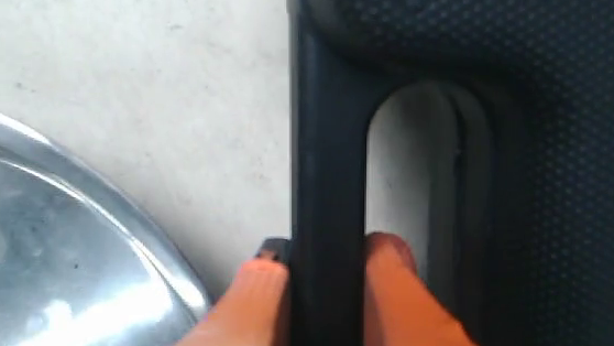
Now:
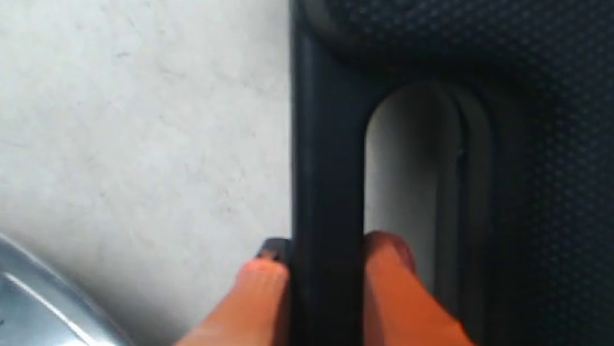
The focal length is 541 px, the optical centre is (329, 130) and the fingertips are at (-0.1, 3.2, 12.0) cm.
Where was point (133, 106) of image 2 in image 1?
[181, 75]
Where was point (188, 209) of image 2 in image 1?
[225, 173]
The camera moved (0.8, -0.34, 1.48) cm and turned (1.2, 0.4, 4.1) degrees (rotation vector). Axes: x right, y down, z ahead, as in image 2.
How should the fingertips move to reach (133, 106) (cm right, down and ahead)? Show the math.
In image 1: (181, 75)
Lens distortion: small
Corrected for the turn = (181, 75) rotated by (-1.2, -0.4, -4.1) degrees = (174, 97)
Shift in x = 174 - 133 = 41 px
Pixels from centre = 174 - 329 = -155 px
Depth = (focal length · move right - pixels from centre · move ahead) / shift = (541 · 0.8 - (-155) · 1.48) / 41 = (432.8 - (-229.4)) / 41 = 662.2 / 41 = 16.2 cm
Right of the camera = (x - centre x) · depth / focal length = (133 - 329) · 16.2 / 541 = -5.9 cm
Down from the camera = (y - centre y) · depth / focal length = (106 - 130) · 16.2 / 541 = -0.7 cm
Offset = (right, down, depth) - fingertips = (-5.9, -0.7, 16.2) - (-0.1, 3.2, 12.0) = (-5.8, -3.9, 4.2) cm
Between the fingers? no
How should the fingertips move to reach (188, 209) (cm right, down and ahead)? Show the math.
In image 1: (225, 173)
Lens distortion: small
Corrected for the turn = (225, 173) rotated by (-1.2, -0.4, -4.1) degrees = (225, 192)
Shift in x = 225 - 188 = 37 px
Pixels from centre = 225 - 329 = -104 px
Depth = (focal length · move right - pixels from centre · move ahead) / shift = (541 · 0.8 - (-104) · 1.48) / 37 = (432.8 - (-153.92)) / 37 = 586.72 / 37 = 15.9 cm
Right of the camera = (x - centre x) · depth / focal length = (188 - 329) · 15.9 / 541 = -4.1 cm
Down from the camera = (y - centre y) · depth / focal length = (209 - 130) · 15.9 / 541 = 2.3 cm
Offset = (right, down, depth) - fingertips = (-4.1, 2.3, 15.9) - (-0.1, 3.2, 12.0) = (-4.0, -0.9, 3.9) cm
Between the fingers? no
